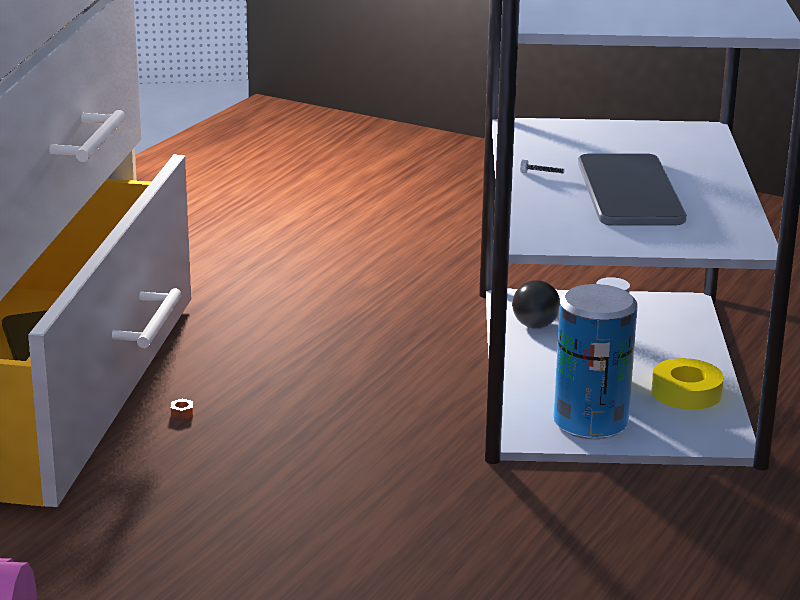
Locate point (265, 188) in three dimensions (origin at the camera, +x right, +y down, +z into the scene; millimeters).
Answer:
(-158, -131, 2067)

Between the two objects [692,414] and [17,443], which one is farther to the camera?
[692,414]

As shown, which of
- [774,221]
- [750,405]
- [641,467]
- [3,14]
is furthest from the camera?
[774,221]

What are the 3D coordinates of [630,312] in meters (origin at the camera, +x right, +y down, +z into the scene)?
(0.194, 0.011, 1.481)

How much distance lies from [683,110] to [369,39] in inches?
16.90

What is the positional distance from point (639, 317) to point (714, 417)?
8.15 inches

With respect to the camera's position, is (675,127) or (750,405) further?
(675,127)

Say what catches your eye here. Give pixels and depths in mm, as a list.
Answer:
- nut [181, 409]: 1560 mm

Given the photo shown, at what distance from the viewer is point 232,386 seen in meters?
1.62

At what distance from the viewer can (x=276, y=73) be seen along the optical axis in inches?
92.54

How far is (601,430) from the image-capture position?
1516mm

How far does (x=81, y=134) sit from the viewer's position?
1525 millimetres

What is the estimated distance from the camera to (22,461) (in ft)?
4.59

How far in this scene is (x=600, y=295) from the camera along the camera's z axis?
150.3 centimetres

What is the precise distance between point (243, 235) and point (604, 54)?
0.50 meters

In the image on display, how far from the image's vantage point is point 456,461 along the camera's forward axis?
1504 mm

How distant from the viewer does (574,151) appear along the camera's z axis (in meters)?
1.64

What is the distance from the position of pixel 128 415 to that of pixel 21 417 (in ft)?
0.64
